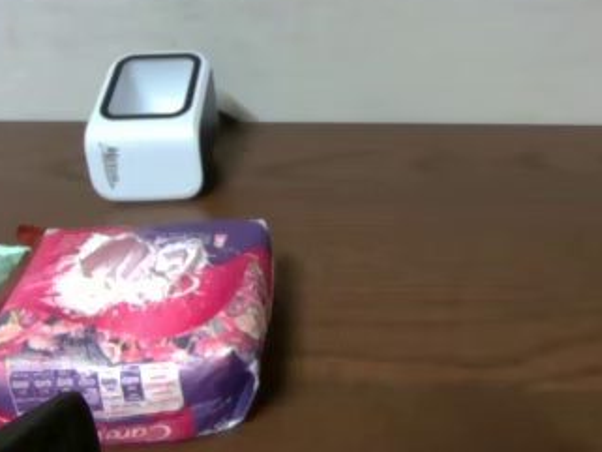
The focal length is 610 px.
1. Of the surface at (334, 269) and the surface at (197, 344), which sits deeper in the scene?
the surface at (334, 269)
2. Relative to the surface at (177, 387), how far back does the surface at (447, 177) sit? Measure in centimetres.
about 22.4 cm
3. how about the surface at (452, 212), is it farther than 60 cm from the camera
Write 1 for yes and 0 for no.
0
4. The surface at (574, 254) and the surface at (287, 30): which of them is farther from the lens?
the surface at (287, 30)
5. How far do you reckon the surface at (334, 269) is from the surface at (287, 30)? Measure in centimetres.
about 27.2 cm
